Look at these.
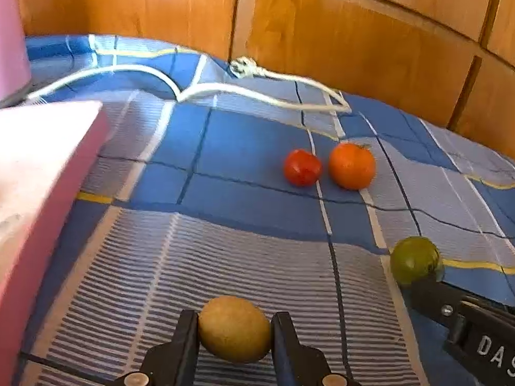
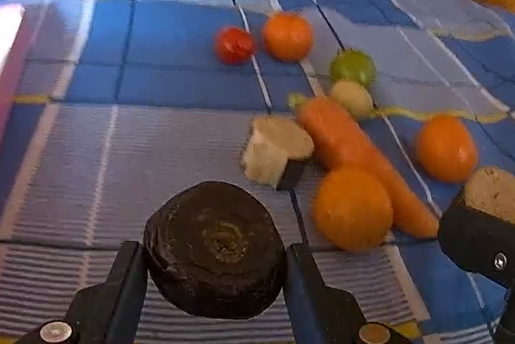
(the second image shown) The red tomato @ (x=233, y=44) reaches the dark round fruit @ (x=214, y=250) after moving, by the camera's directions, 0.6 inches to the left, 3.9 inches down and 7.0 inches back.
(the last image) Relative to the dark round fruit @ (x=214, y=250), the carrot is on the right in the image.
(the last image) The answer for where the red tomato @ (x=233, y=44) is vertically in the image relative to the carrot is up.
